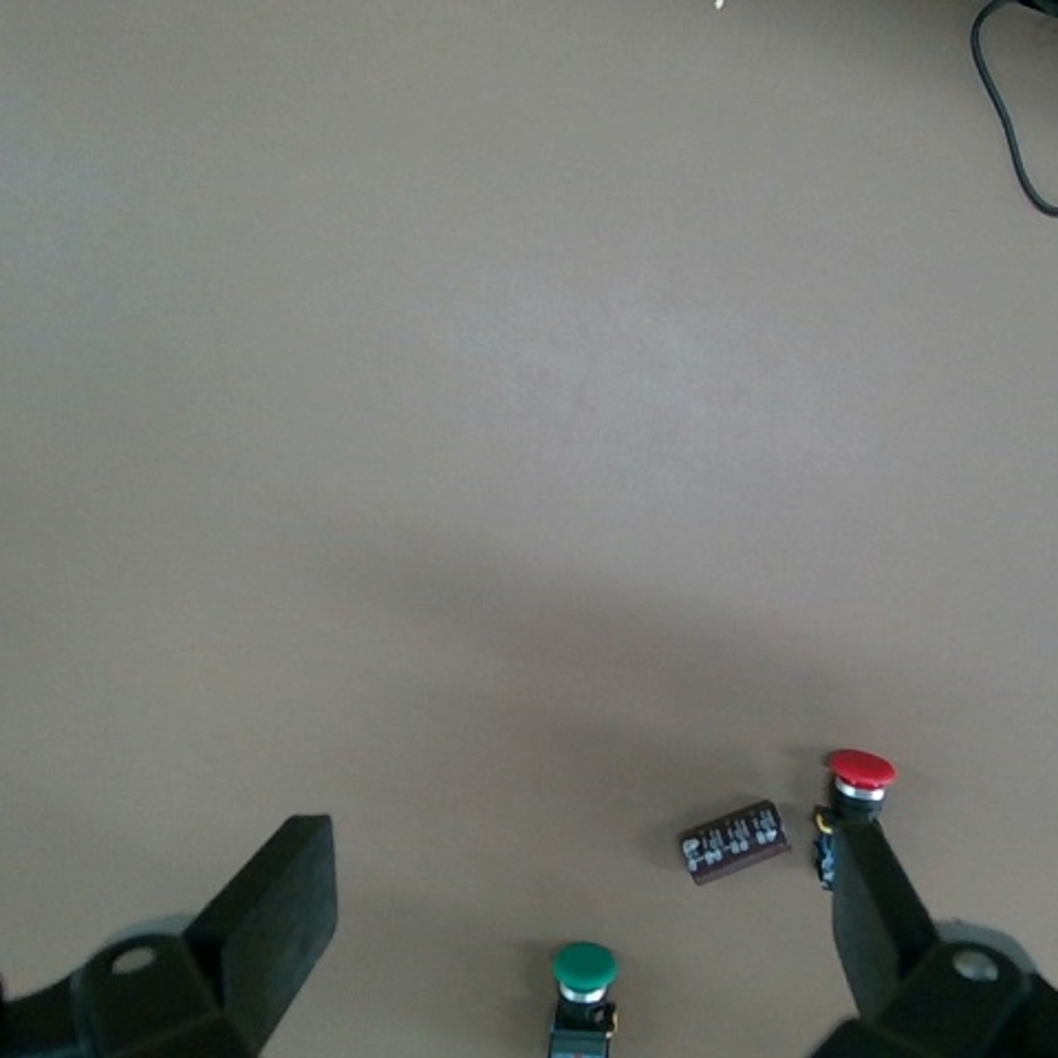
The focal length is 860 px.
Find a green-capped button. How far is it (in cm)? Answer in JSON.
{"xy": [587, 968], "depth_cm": 51.0}
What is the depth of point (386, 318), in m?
0.508
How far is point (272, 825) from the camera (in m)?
0.527
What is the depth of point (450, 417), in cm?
51.2
